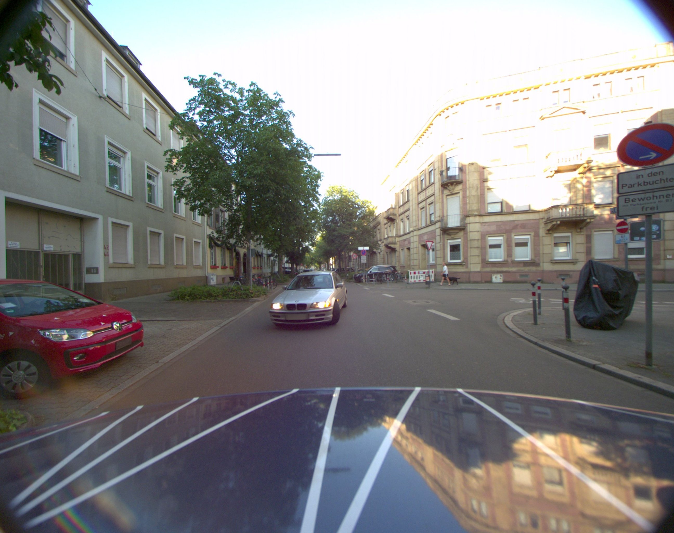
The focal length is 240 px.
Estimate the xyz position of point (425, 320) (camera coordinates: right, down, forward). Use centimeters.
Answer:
(260, 152, 707)

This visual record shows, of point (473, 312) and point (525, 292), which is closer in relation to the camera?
point (473, 312)

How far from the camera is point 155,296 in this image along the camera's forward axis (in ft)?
44.3

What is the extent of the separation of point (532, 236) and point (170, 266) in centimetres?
2477

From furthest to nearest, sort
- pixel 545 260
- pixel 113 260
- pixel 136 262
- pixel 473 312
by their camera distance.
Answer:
pixel 545 260, pixel 136 262, pixel 113 260, pixel 473 312

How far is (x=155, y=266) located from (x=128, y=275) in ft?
7.22

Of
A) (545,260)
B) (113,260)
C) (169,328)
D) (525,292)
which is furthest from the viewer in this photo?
(545,260)

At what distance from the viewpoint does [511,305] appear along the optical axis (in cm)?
949

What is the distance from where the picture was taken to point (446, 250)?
18979 millimetres

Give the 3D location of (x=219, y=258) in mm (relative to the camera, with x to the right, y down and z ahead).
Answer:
(-11643, -1007, 23234)

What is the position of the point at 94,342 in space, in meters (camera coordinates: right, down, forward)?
(-3.55, 1.07, 3.44)

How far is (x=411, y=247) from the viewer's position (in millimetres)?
25360

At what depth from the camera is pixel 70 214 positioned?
912cm

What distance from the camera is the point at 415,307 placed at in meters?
9.40

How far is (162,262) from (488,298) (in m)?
18.4

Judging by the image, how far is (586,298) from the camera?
5375 millimetres

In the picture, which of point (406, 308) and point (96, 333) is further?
point (406, 308)

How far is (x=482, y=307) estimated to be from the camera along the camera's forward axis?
9.22 meters

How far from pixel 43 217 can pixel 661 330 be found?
747 inches

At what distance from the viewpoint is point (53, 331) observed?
3233 millimetres

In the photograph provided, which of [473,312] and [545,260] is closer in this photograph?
[473,312]

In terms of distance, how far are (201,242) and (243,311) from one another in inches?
512

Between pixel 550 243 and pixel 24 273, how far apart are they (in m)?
26.8
